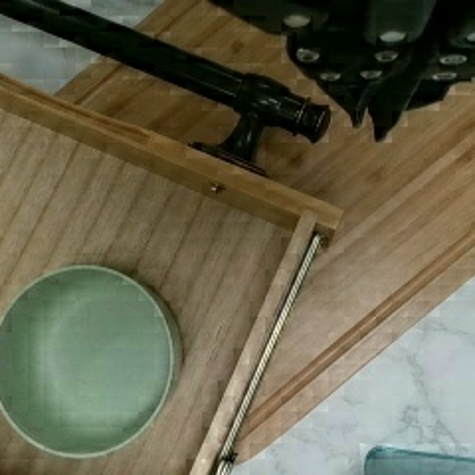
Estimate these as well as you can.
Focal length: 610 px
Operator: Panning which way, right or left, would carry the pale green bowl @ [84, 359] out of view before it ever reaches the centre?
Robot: Right
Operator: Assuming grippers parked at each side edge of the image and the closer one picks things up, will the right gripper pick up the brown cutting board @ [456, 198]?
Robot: Yes
